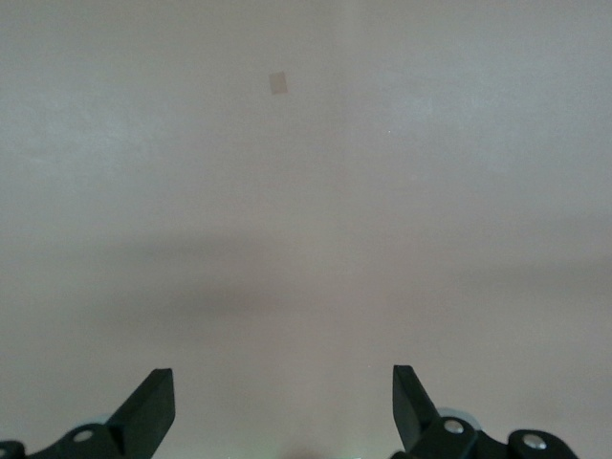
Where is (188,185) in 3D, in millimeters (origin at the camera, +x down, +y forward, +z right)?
(-73, 569, -185)

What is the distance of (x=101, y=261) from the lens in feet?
1.957

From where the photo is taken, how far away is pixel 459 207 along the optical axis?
1.841 ft

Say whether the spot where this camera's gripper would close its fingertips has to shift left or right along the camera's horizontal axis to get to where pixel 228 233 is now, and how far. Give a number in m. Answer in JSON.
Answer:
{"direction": "left", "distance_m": 0.116}

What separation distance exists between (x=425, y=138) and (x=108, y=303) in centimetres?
56.8

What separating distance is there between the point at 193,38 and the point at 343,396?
609mm

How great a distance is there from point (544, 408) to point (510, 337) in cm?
14.9

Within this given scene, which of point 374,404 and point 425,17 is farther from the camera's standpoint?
point 374,404

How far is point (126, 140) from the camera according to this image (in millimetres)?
558

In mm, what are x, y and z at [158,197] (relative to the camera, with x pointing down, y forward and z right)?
(-56, 574, -234)

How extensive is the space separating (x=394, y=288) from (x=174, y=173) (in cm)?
38.6

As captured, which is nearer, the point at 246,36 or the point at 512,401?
the point at 246,36

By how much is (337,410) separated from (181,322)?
0.305m

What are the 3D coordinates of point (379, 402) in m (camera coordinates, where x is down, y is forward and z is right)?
(0.287, 0.629, 0.120)

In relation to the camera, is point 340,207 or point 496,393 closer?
point 340,207

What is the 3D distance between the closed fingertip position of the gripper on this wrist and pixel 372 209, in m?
0.428

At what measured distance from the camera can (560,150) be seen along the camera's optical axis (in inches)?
21.25

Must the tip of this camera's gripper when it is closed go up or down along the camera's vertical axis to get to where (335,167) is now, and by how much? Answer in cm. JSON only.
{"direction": "up", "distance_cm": 16.1}

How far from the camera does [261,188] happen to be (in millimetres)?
566

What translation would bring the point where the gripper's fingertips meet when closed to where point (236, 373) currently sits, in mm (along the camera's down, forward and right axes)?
(175, 463, -112)

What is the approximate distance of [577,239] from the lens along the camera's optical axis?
0.564 metres

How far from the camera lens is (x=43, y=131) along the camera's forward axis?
0.559m

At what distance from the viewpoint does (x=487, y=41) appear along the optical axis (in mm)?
515

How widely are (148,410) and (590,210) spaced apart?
25.63 inches

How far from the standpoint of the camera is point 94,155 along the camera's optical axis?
56.4 cm
